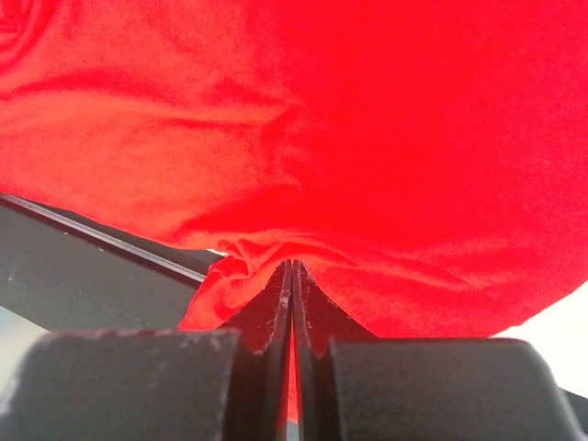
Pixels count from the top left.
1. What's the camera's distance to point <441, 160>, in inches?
~7.5 in
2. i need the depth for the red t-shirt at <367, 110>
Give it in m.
~0.195 m
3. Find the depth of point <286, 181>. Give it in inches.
~8.9 in
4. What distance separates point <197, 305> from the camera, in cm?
~27.6 cm
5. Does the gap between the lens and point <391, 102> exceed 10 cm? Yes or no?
yes
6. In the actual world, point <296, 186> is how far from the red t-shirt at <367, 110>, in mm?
~61 mm
